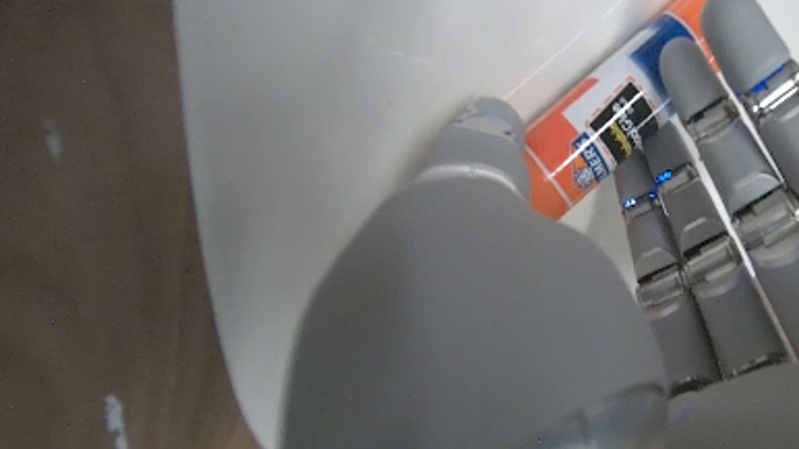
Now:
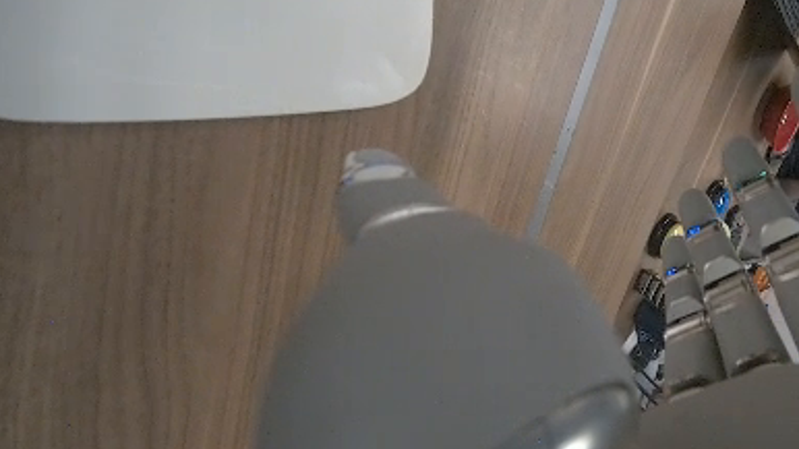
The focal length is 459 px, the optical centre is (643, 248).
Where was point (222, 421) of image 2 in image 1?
out of view
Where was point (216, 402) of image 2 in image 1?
out of view
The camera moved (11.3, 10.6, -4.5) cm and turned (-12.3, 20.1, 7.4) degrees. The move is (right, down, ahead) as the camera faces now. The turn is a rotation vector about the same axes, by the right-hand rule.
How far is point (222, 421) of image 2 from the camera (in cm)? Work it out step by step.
Same point in image 1: out of view, so can't triangulate
Depth by eye ≈ 31.8 cm
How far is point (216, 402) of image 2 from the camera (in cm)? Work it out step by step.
Same point in image 1: out of view, so can't triangulate
Depth by eye ≈ 30.8 cm
